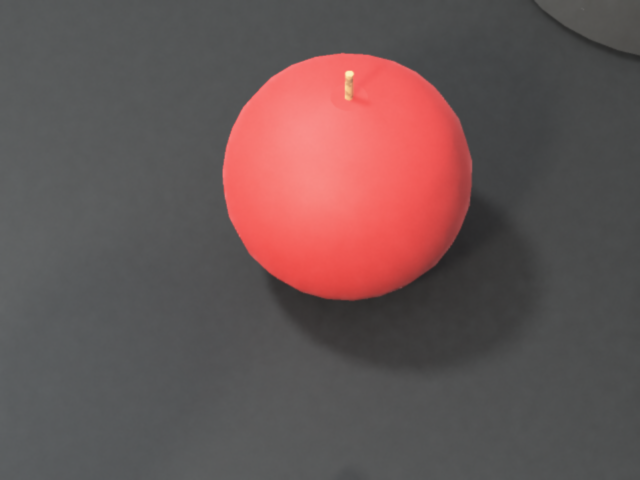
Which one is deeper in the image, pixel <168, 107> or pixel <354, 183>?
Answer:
pixel <168, 107>
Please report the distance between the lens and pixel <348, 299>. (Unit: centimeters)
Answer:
about 54.0cm
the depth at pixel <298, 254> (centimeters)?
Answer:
about 51.8cm
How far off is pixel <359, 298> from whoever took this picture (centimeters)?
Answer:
about 54.0cm
